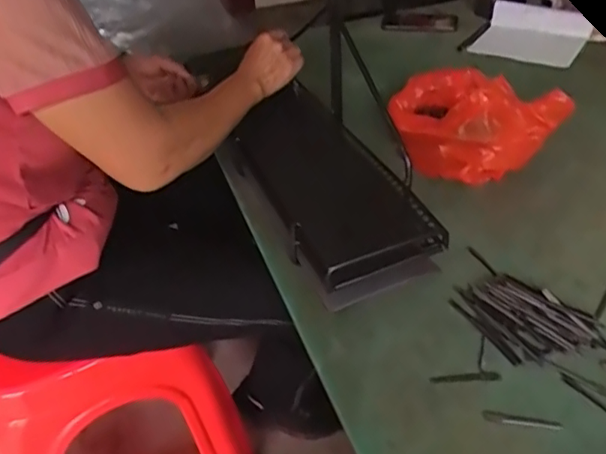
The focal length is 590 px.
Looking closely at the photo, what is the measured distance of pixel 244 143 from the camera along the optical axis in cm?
78.7

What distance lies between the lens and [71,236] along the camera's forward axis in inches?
27.58

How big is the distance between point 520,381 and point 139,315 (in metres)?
0.45

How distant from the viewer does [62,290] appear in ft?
2.30

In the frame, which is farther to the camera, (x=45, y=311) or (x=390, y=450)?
(x=45, y=311)

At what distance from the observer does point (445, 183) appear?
789 millimetres

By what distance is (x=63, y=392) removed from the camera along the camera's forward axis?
0.77 metres

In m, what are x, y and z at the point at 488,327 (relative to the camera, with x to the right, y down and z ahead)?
(0.191, 0.103, 0.605)

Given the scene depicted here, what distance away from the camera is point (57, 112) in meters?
0.57

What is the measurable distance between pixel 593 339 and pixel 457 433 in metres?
0.18

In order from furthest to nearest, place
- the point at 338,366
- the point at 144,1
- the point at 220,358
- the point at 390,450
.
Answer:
1. the point at 144,1
2. the point at 220,358
3. the point at 338,366
4. the point at 390,450

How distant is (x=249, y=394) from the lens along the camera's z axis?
3.673ft

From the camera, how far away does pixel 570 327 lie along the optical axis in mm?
590

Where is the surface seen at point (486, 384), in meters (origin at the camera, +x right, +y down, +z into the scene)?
(0.175, 0.151, 0.560)

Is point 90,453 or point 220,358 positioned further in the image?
point 220,358

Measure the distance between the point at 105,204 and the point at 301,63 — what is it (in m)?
0.33

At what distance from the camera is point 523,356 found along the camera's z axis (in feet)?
1.90

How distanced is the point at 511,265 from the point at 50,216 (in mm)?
535

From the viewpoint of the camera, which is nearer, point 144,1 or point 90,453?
point 90,453

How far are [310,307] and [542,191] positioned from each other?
35.8 centimetres

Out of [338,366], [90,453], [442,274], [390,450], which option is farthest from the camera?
[90,453]

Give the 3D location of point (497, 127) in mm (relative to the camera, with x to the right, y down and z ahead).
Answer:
(237, -121, 714)

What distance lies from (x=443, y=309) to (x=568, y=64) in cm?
67.8
